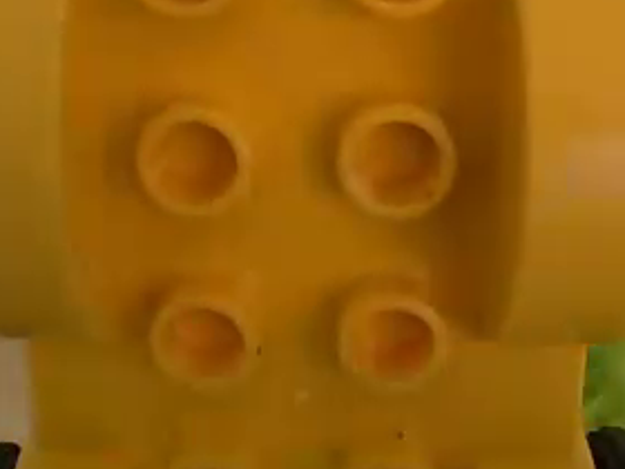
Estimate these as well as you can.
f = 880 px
How far from point (427,208) is point (530,284)?
a) 1 cm b) 2 cm

a) 1 cm

How much distance lies between point (217,92) and point (324,16), point to point?
a) 2 cm b) 1 cm

b) 1 cm

the depth at point (376,97)?
a) 13 cm b) 7 cm c) 25 cm d) 49 cm

b) 7 cm

From where this photo was taken, how far away is point (324,16)?
a) 19 cm b) 6 cm c) 9 cm d) 13 cm

b) 6 cm

